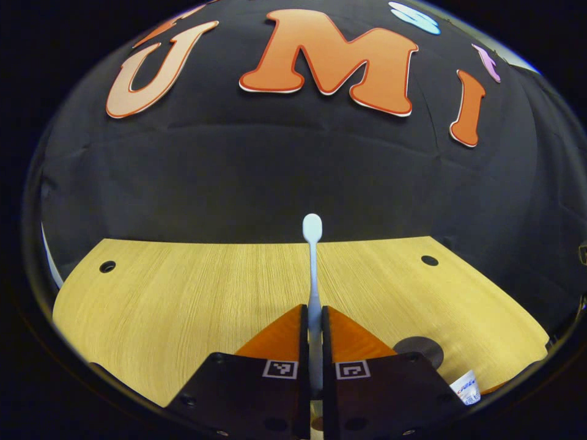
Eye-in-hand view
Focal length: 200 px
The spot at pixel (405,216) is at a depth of 52 centimetres.
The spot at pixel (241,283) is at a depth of 35 centimetres.
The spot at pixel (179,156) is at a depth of 35 centimetres.
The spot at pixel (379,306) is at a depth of 30 centimetres.
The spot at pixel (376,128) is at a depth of 38 centimetres.
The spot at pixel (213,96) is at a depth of 30 centimetres.
